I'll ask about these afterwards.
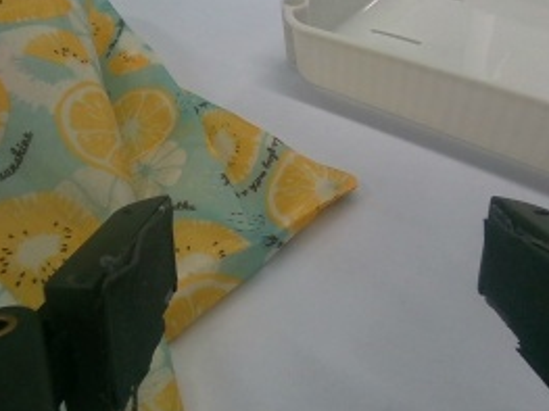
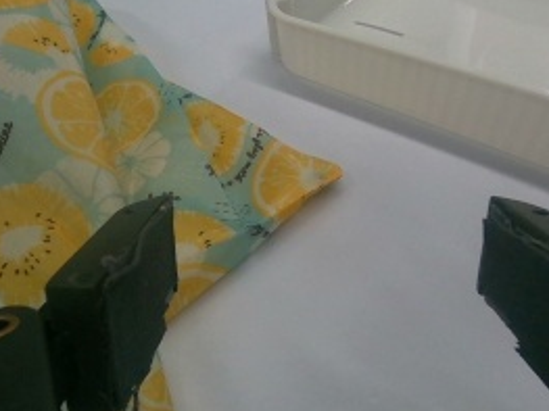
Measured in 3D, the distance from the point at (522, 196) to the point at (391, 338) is 9.2 cm.
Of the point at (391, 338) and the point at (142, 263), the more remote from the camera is the point at (391, 338).
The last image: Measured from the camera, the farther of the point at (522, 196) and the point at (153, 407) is the point at (522, 196).
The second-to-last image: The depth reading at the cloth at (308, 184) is 19.3 cm.
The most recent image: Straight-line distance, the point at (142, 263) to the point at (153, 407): 8.0 cm.
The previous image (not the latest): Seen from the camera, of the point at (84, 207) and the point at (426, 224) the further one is the point at (426, 224).
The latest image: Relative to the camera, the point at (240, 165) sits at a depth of 20.9 cm.
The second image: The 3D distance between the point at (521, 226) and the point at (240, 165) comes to 14.0 cm.
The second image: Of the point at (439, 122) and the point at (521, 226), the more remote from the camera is the point at (439, 122).
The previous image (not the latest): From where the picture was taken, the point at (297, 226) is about 18.5 cm away.
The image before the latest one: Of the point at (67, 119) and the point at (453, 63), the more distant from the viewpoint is the point at (453, 63).
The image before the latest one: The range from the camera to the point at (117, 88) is 24.9 cm.
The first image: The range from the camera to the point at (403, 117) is 23.2 cm.
